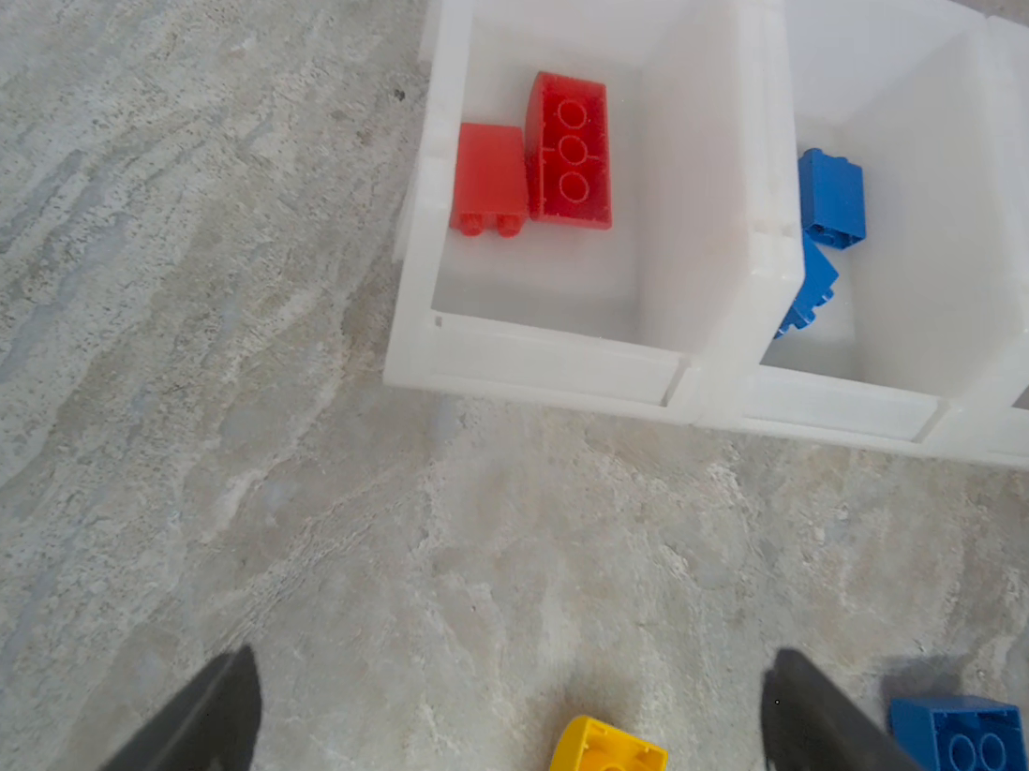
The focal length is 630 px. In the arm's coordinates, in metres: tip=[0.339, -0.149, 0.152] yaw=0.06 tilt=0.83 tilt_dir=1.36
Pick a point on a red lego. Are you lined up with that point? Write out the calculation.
Red lego: at (564, 127)
Where the gripper would land if lowered straight down: (392, 608)
Offset right in the image ≈ 0.061 m
Offset up in the image ≈ 0.178 m
Image right, in the arm's axes = (cos(yaw), sin(yaw)) = (cos(0.06), sin(0.06)) = (0.998, 0.060)
Image up, in the arm's axes = (-sin(yaw), cos(yaw)) = (-0.060, 0.998)
Move = offset right × image right + offset up × image up = 0.061 × (0.998, 0.060) + 0.178 × (-0.060, 0.998) = (0.050, 0.181) m
Target = tip + move = (0.339, -0.149) + (0.050, 0.181) = (0.389, 0.032) m
Length of the move = √(0.050² + 0.181²) = 0.188 m
Lined up (within 0.02 m)? 0.188 ≥ 0.02, so no
